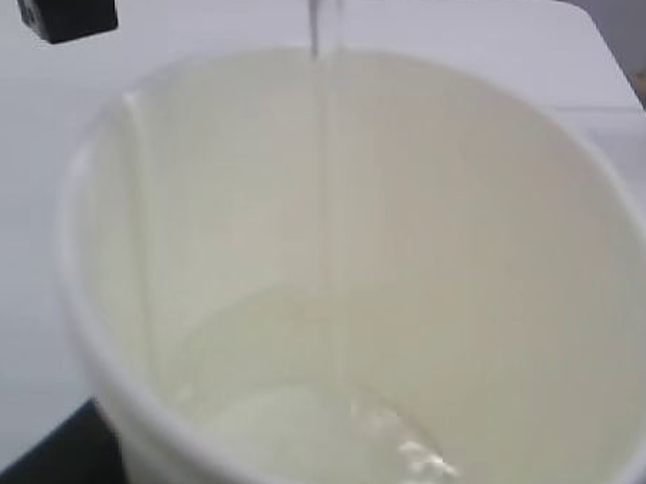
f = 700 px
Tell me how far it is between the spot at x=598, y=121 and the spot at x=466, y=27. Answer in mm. Straight line: 130mm.
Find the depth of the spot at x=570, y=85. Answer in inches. It's roughly 15.6in from the lens.
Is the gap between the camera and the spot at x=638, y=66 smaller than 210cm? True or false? true
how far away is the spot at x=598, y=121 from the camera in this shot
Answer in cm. Roughly 36.6cm from the viewpoint.
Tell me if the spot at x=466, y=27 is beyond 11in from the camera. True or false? true
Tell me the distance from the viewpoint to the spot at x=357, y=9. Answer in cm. Its depth is about 47.7cm.
